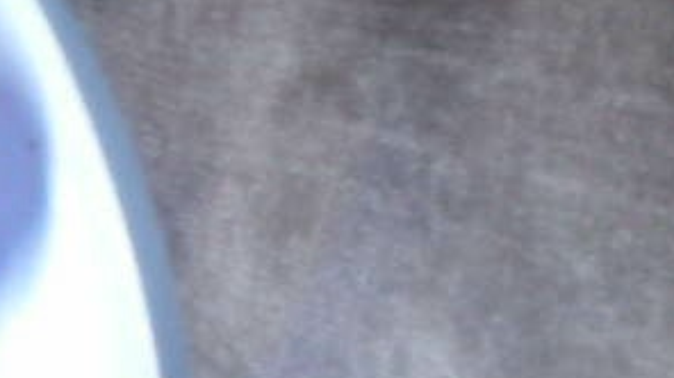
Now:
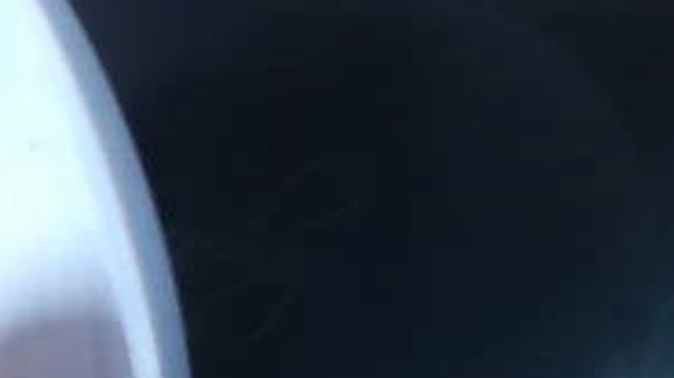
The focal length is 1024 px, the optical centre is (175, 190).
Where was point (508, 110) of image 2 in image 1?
out of view
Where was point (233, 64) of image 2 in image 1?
out of view
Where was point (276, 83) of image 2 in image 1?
out of view
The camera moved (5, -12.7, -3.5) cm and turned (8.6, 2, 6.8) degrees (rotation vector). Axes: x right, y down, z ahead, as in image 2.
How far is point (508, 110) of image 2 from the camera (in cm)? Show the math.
In image 1: out of view, so can't triangulate
Depth: about 18.2 cm
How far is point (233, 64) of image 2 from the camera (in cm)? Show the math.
In image 1: out of view, so can't triangulate
Depth: about 21.4 cm
